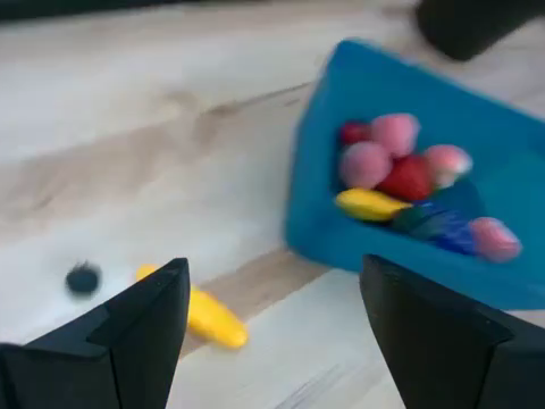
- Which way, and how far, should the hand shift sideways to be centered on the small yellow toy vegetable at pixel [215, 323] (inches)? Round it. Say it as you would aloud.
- one inch to the left
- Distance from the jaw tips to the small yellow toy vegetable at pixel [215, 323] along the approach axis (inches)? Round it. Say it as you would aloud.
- two inches
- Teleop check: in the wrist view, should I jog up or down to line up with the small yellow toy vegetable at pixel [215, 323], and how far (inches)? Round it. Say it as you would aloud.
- two inches down
